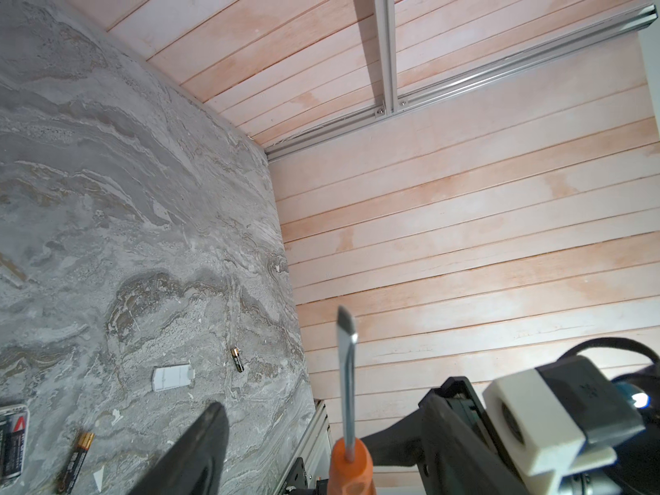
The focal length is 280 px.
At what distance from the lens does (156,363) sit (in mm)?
339

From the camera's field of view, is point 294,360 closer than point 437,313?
Yes

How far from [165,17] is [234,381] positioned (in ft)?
1.78

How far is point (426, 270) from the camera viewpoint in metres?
0.78

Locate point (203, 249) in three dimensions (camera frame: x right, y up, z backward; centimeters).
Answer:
(-21.6, -0.4, -46.5)

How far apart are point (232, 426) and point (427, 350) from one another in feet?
1.79

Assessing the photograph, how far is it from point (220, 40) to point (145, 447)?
56.3 centimetres

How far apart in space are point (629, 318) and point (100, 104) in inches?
43.17

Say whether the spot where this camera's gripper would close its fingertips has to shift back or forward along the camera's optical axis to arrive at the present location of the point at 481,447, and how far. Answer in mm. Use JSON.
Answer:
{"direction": "back", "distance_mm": 22}

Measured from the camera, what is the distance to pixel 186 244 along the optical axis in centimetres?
43.1

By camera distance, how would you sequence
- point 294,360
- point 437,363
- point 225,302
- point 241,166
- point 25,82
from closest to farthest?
point 25,82 < point 225,302 < point 241,166 < point 294,360 < point 437,363

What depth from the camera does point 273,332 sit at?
63.2 centimetres

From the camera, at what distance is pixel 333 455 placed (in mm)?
142

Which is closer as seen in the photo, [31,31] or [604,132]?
[31,31]

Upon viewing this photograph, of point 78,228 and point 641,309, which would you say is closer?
point 78,228

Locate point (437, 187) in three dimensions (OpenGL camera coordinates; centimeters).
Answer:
(29.1, 15.2, -77.2)

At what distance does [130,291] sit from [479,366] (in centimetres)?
80.4

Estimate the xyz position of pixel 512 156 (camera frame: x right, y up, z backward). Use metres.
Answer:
(0.466, 0.215, -0.727)

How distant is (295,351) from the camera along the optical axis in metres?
0.73

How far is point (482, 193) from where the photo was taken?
2.445 feet

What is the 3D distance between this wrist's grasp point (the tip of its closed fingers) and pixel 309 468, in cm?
71.6

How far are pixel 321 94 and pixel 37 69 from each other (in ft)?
1.70

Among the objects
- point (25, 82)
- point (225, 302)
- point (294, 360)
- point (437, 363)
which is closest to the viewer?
point (25, 82)

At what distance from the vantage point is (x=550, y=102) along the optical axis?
705 mm

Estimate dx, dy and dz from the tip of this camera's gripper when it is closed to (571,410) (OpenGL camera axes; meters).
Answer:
(0.106, -0.011, -0.026)

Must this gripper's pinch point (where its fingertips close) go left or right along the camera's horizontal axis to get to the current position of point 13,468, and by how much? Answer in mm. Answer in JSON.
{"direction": "left", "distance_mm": 233}

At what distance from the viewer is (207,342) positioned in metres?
0.43
